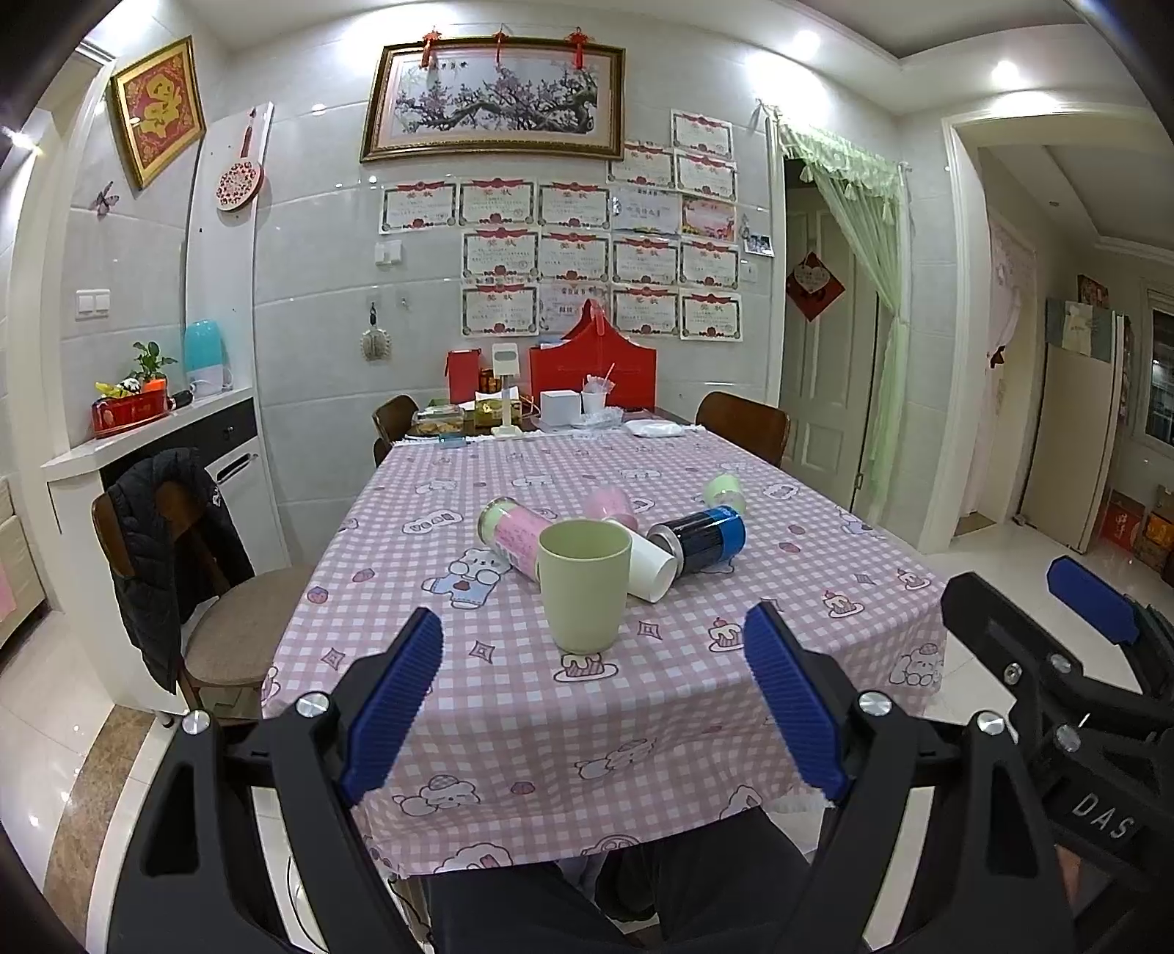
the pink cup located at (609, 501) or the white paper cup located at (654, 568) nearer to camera The white paper cup
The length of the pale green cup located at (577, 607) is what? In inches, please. 4.7 in
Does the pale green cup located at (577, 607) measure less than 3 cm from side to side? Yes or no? No
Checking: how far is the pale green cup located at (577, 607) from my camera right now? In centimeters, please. 36.1 cm
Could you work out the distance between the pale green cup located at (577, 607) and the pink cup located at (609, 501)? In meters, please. 0.246 m
